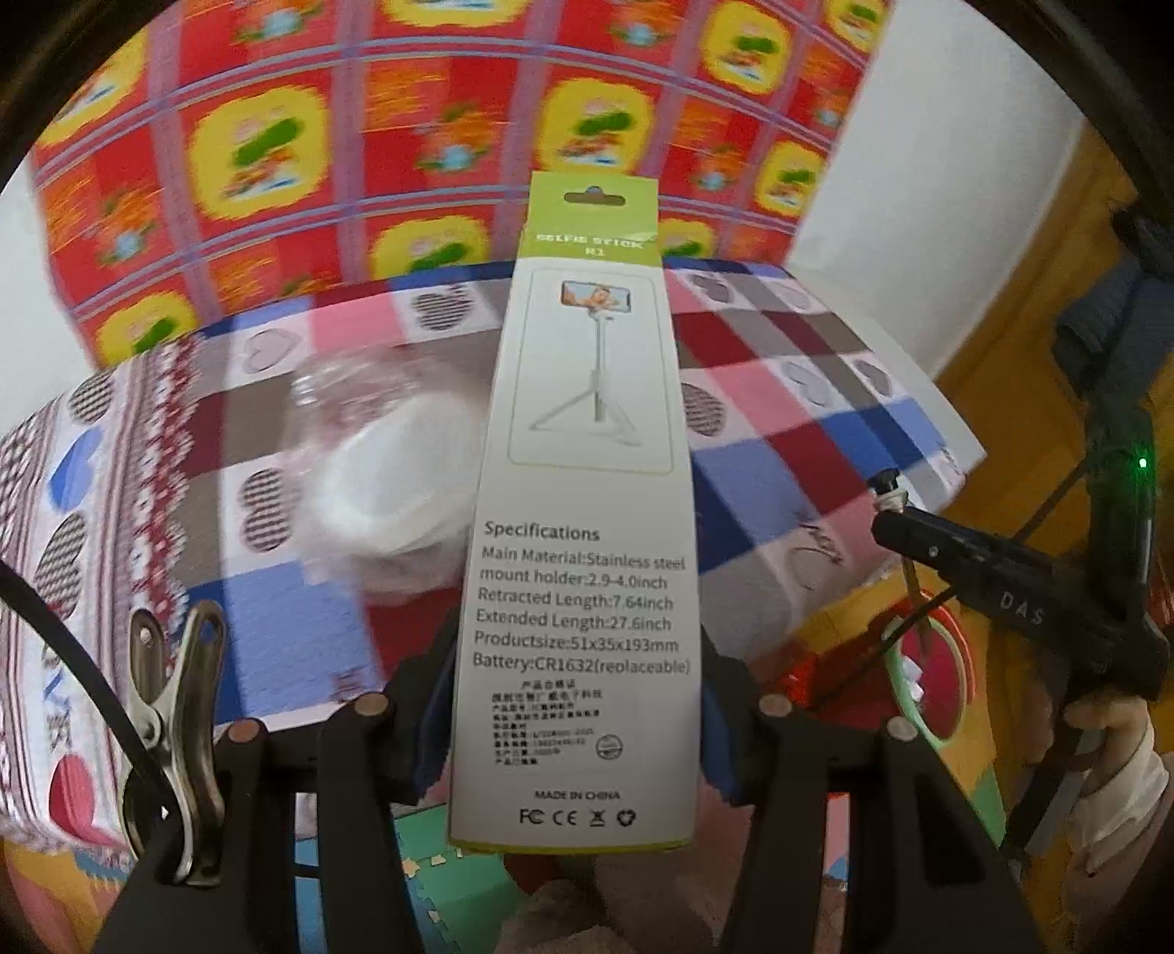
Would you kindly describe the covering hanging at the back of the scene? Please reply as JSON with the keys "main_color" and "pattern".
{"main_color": "red", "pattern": "squares with yellow patches and colorful pictures"}
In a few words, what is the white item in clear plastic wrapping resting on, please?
A patchwork-patterned cloth with hearts
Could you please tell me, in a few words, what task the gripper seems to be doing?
Gripping and holding a selfie stick box
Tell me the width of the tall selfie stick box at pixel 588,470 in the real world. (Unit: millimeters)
51 millimeters
